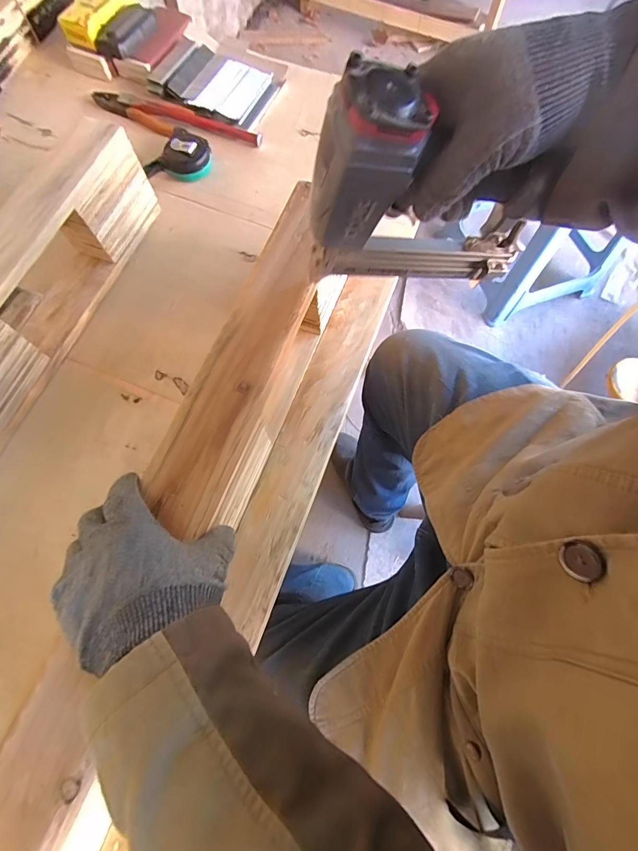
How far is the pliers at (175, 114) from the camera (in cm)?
62.7
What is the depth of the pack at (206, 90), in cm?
63.8
